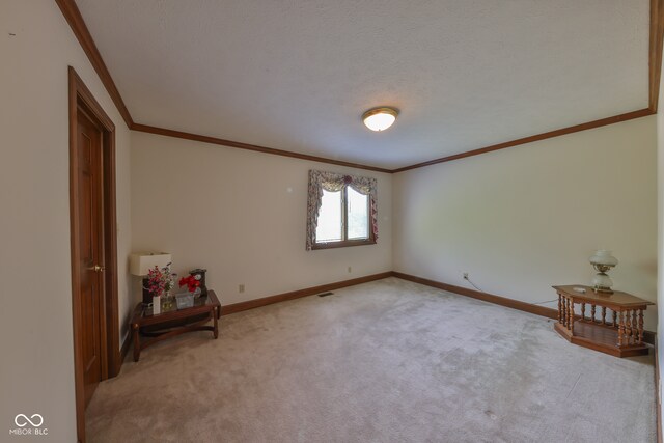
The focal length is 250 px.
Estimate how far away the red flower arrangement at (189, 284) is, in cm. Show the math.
Opposite edges: (178, 283), (200, 283)
True size ≈ 23.8 cm
Size in pixels = 200 - 178 = 22 px
Distance from the camera = focal length × true size / size in pixels = 250 × 23.8 / 22 = 270.5 cm
